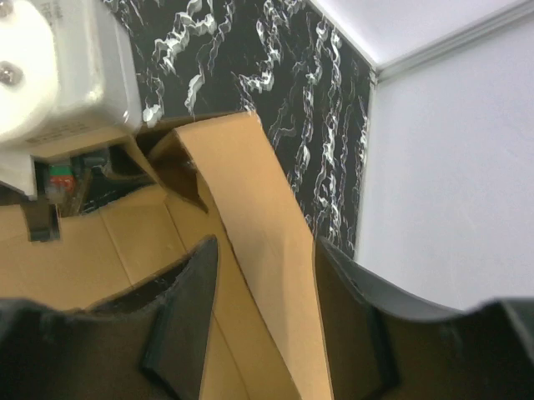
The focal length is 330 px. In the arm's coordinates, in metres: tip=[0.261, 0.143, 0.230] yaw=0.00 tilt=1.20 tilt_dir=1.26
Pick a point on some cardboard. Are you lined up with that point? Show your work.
Cardboard: at (115, 246)
Where the gripper would land if it went straight down: (243, 248)
Offset right in the image ≈ -0.021 m
Offset up in the image ≈ 0.013 m
Image right, in the arm's axes = (cos(yaw), sin(yaw)) = (cos(0.00), sin(0.00)) = (1.000, 0.000)
Image up, in the arm's axes = (-sin(yaw), cos(yaw)) = (0.000, 1.000)
Move = offset right × image right + offset up × image up = -0.021 × (1.000, 0.000) + 0.013 × (0.000, 1.000) = (-0.021, 0.013) m
Target = tip + move = (0.261, 0.143) + (-0.021, 0.013) = (0.240, 0.156) m
Length of the move = √((-0.021)² + 0.013²) = 0.025 m
Lined up (within 0.02 m)? 0.025 ≥ 0.02, so no
